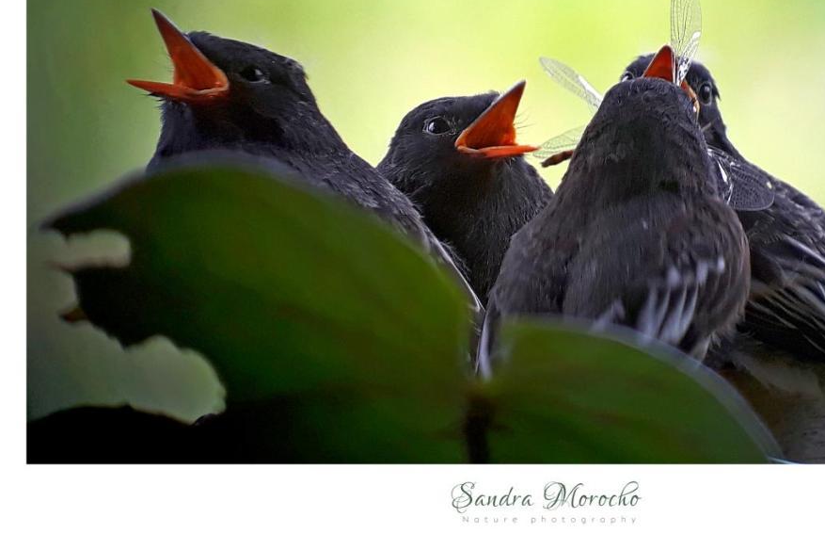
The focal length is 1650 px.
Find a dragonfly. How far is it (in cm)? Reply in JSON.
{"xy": [675, 71], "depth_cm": 30.4}
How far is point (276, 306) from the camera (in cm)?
23.3
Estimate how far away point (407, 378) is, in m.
0.238
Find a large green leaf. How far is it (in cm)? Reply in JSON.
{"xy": [367, 342], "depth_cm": 23.6}
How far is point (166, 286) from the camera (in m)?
0.232
